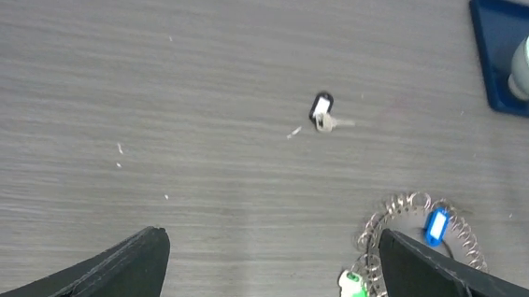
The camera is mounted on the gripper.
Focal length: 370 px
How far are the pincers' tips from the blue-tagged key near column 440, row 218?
approximately 34.2 centimeters

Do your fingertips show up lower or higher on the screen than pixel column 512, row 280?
higher

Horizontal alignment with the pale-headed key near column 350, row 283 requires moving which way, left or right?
right

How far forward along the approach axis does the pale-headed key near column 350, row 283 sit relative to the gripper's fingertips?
approximately 9.1 centimeters

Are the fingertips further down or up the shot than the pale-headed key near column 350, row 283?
up

